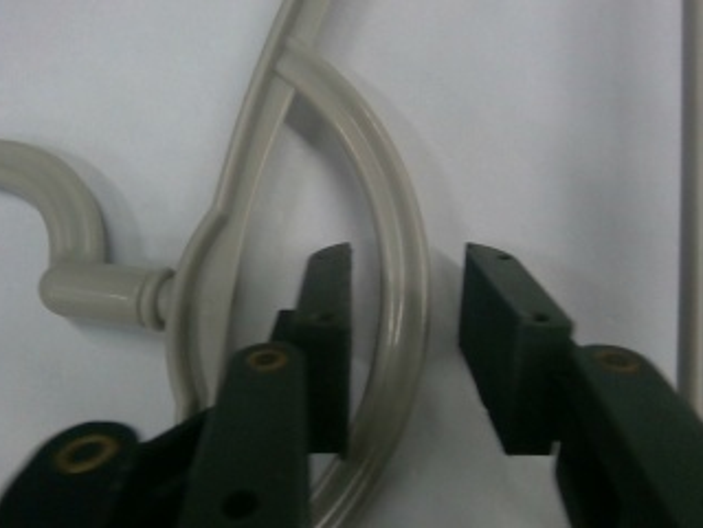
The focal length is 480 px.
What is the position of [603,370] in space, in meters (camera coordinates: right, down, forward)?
(0.034, 0.015, 0.064)

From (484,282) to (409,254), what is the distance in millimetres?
25

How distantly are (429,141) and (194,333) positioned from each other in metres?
0.07

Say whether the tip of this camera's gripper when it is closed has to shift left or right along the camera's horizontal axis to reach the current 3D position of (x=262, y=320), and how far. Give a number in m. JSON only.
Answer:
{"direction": "left", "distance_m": 0.032}

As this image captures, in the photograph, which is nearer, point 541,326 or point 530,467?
point 541,326

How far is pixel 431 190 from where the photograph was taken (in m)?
0.12

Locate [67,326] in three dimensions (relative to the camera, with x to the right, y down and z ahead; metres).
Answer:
(-0.065, 0.014, 0.111)

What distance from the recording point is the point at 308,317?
7.2 cm

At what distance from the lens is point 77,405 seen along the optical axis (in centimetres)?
10.9

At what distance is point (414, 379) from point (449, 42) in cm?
8.4

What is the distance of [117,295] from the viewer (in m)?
0.10

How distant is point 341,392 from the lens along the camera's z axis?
2.84 inches

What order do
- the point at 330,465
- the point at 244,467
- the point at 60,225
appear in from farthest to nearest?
the point at 60,225, the point at 330,465, the point at 244,467

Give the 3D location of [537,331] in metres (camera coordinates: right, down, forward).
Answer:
(0.027, 0.010, 0.068)

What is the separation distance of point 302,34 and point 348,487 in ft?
0.33

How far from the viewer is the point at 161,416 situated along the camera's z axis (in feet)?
0.35

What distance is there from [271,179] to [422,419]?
66 mm

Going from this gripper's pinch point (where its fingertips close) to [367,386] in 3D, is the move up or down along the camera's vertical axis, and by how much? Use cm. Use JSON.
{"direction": "down", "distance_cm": 1.8}

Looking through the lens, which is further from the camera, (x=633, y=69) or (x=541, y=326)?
(x=633, y=69)

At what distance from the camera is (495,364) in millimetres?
77

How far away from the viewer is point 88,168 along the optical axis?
4.61 inches

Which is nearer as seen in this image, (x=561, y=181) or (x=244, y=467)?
(x=244, y=467)

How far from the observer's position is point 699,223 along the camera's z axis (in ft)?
0.29

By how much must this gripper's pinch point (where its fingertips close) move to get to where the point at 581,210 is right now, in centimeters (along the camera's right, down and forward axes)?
(4.4, -1.9, 0.1)

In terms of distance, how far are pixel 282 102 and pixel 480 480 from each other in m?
0.10

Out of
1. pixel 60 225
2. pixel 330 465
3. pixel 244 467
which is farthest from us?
pixel 60 225

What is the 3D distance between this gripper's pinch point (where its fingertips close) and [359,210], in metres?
0.02
